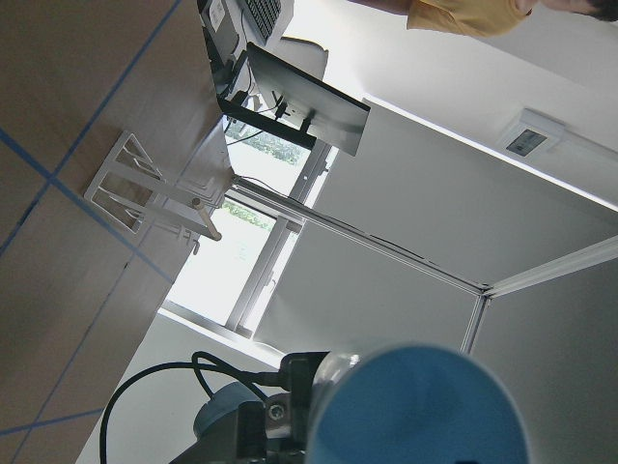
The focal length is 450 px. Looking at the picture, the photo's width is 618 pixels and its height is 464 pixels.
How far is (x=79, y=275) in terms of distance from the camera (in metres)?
0.82

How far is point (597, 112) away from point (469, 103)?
0.65 meters

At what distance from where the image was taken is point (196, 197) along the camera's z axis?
71.7 centimetres

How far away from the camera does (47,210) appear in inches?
25.51

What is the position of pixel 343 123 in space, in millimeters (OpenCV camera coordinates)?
(88, -291, 1173)

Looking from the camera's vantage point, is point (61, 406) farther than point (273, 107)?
No

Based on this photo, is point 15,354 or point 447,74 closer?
point 15,354

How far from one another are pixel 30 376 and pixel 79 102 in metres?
0.51

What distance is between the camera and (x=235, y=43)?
3.716 ft

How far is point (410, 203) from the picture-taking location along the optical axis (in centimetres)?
288.9

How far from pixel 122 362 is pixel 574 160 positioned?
2.62 m

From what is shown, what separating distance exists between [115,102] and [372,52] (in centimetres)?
217.2

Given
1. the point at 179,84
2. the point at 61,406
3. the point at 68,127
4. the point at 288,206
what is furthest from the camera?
the point at 288,206

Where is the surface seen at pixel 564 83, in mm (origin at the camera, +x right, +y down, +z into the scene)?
(1236, -732, 2171)

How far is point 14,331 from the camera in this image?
0.69m

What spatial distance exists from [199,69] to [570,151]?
2.39 m

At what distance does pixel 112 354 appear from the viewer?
3.776 feet

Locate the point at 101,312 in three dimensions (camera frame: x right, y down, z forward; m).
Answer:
(-0.452, 0.170, 0.977)

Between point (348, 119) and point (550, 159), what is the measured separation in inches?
82.37

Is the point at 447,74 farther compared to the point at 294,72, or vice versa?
the point at 447,74

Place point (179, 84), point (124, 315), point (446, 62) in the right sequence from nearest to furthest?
point (179, 84)
point (124, 315)
point (446, 62)

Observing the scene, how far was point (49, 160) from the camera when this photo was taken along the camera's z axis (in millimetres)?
605

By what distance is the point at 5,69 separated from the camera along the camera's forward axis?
475 mm
